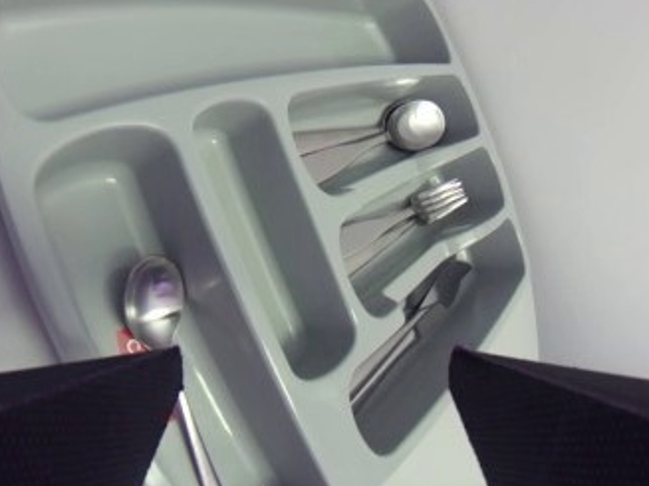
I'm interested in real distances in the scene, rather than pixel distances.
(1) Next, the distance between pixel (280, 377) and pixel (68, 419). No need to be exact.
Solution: 13cm.
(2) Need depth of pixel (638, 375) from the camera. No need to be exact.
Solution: 56cm.
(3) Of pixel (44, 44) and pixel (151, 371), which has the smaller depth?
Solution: Pixel (151, 371).
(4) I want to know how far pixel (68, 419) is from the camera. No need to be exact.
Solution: 6cm.
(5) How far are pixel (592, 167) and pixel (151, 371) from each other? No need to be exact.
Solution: 59cm.
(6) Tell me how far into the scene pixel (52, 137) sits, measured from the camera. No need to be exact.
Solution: 13cm.
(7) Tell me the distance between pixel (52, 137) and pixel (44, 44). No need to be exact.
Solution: 7cm.
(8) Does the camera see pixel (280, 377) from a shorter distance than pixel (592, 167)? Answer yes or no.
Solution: Yes.
